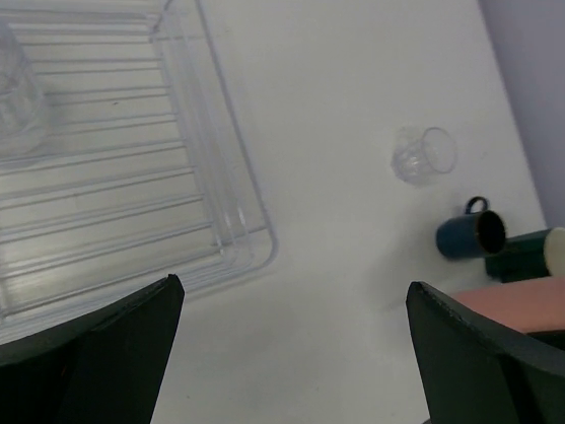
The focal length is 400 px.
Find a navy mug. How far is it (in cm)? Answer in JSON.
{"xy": [471, 234], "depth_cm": 52.6}
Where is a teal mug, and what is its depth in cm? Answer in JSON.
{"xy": [534, 254], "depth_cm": 55.3}
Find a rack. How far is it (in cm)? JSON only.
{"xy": [244, 198], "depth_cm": 45.6}
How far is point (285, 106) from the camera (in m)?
0.501
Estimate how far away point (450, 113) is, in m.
0.652
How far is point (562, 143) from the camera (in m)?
0.720
